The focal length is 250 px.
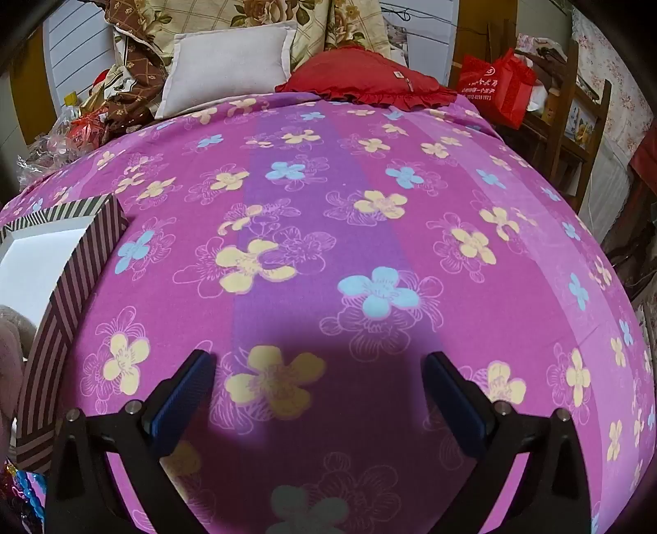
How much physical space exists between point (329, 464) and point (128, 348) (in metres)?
0.125

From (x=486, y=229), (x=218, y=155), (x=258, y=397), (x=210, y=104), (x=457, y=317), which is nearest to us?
(x=258, y=397)

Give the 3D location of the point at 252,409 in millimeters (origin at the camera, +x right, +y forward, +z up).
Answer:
(-29, 100, -58)

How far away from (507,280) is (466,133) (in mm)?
349

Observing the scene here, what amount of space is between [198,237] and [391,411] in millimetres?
164

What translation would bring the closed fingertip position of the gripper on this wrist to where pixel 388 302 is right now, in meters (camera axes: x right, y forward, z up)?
(0.038, 0.005, 0.025)

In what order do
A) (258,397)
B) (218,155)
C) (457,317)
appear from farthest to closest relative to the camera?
(218,155), (457,317), (258,397)

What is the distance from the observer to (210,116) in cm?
29.6

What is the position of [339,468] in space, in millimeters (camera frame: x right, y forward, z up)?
(10, 85, -79)

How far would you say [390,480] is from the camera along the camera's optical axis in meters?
0.080

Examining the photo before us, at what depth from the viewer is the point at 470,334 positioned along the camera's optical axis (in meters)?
0.121

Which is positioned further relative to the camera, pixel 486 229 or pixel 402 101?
pixel 402 101

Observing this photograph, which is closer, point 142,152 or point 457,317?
point 457,317

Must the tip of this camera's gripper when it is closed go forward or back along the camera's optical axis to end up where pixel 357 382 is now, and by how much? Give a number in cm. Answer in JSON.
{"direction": "back", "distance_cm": 2.1}

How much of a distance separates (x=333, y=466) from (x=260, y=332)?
7.4 centimetres

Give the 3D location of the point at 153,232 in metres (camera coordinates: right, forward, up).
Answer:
(-0.132, 0.170, 0.039)

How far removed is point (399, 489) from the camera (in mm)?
77

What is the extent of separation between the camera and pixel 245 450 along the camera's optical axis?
0.089m

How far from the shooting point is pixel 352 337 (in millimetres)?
122

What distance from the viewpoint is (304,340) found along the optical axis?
0.121 m

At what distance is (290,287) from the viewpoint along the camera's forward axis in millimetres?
140

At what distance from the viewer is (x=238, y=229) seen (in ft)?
0.551

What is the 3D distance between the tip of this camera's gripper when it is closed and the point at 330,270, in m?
0.046

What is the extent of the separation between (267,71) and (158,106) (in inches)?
13.94

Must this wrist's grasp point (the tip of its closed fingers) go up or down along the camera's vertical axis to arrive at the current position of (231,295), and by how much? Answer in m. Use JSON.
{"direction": "up", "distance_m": 0.028}

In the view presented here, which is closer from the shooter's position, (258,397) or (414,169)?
(258,397)

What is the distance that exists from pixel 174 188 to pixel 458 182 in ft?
0.942
